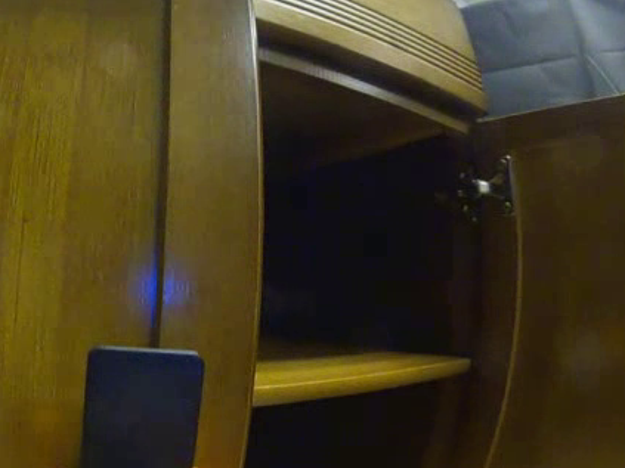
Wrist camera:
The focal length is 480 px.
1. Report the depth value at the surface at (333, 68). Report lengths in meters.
0.315
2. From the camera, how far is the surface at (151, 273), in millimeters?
147
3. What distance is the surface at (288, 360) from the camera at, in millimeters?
352
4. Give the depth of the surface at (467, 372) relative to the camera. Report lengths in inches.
15.2
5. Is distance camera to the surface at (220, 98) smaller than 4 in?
Nope
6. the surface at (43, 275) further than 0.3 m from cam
Nope
